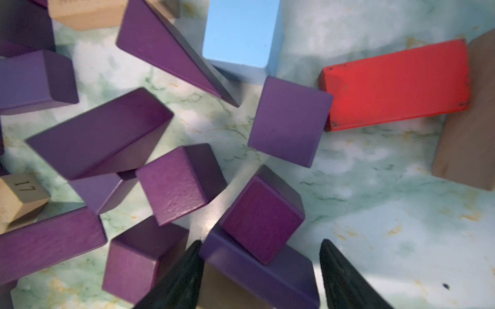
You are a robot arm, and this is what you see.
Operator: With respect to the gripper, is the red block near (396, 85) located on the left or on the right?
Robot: right
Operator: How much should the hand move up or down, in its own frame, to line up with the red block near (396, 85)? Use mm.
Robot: up 77 mm
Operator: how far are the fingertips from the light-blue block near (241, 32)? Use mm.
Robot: approximately 102 mm
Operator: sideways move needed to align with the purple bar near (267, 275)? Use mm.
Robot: right 4 mm
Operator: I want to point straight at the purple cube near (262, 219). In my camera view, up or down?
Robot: up
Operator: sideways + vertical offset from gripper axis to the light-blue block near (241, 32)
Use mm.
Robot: left 8 mm, up 98 mm
